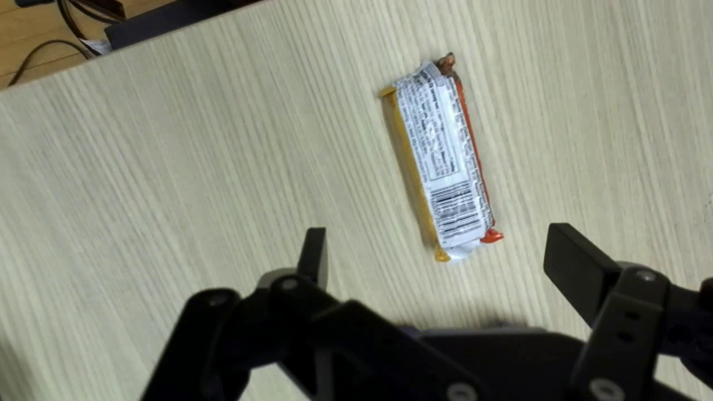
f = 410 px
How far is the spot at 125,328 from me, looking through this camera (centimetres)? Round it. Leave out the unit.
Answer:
27
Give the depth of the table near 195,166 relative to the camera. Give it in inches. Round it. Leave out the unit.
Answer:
10
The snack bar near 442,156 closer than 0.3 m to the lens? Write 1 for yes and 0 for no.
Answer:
1
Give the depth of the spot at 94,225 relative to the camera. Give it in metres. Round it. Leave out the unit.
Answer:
0.25
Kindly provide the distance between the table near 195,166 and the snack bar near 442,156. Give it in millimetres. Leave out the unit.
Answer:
151
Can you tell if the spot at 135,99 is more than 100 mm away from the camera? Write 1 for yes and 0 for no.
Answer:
1
